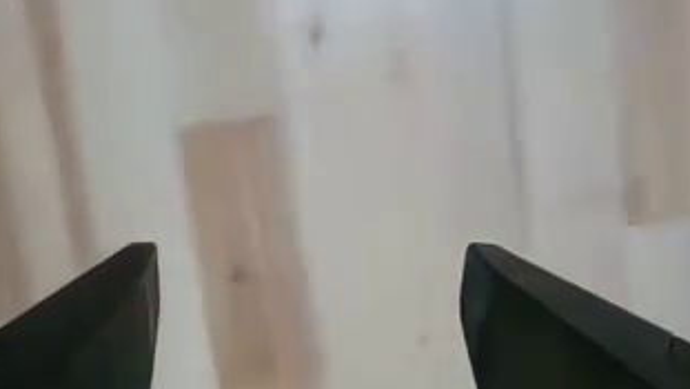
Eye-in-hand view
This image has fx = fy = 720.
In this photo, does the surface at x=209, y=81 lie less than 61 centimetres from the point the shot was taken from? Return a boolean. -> True
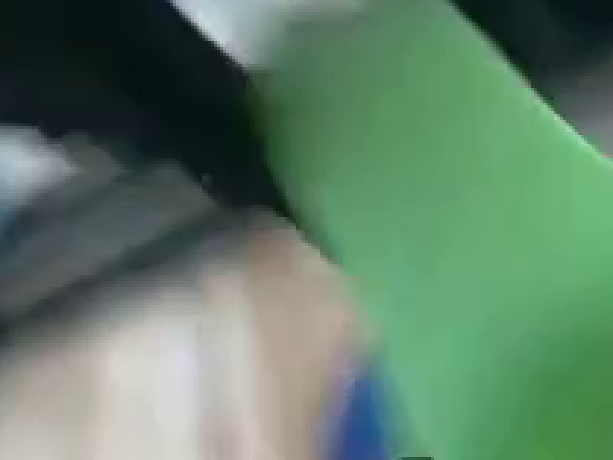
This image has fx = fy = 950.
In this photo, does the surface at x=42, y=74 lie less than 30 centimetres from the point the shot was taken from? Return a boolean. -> True
